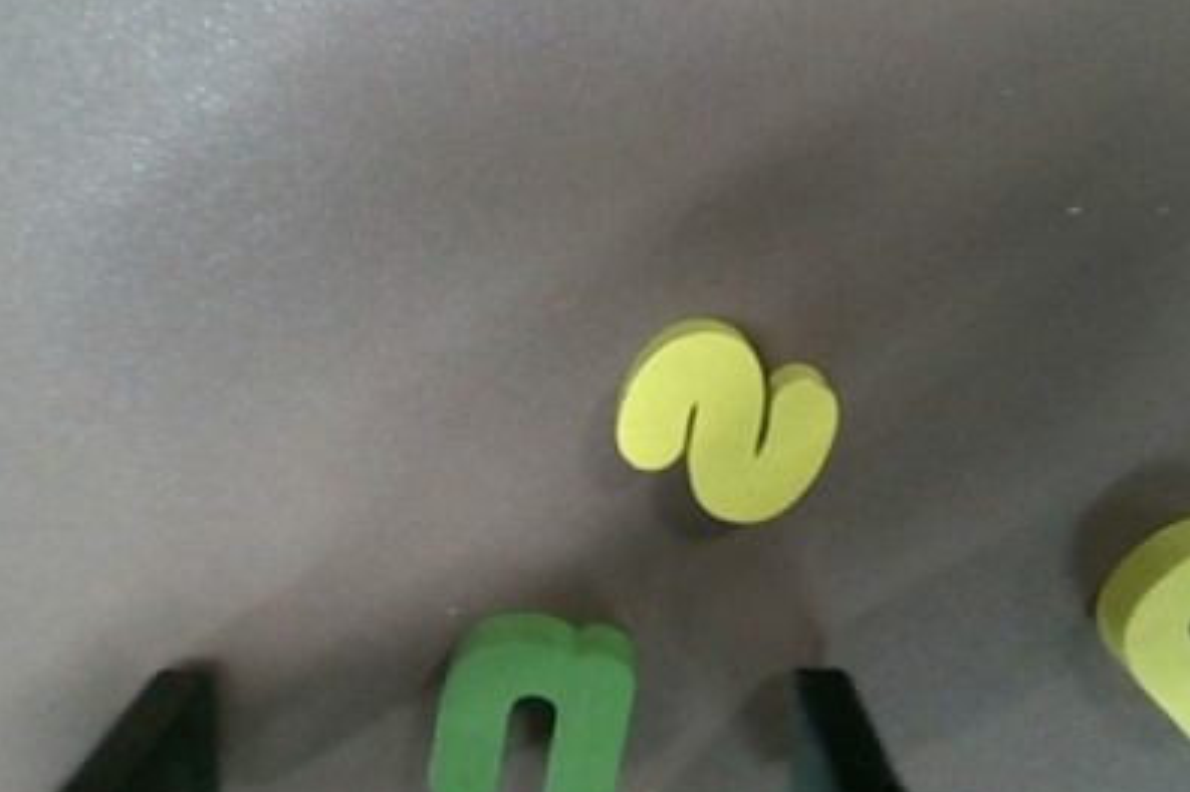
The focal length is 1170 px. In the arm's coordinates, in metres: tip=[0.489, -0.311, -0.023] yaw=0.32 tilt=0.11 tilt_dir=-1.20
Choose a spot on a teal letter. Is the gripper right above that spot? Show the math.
Teal letter: at (522, 654)
Where the gripper would land: (502, 710)
Error right in the image: about 0.004 m
Error up in the image: about 0.020 m
Image right, in the arm's axes = (cos(yaw), sin(yaw)) = (cos(0.32), sin(0.32)) = (0.949, 0.315)
Image up, in the arm's axes = (-sin(yaw), cos(yaw)) = (-0.315, 0.949)
Move = error right * image right + error up * image up = 0.004 * (0.949, 0.315) + 0.020 * (-0.315, 0.949) = (-0.003, 0.020) m
New position = tip + move = (0.489, -0.311) + (-0.003, 0.020) = (0.486, -0.291) m
Length of the move = sqrt((-0.003)^2 + 0.020^2) = 0.02022 m
Lined up (within 0.02 m)? 0.02022 >= 0.02, so no
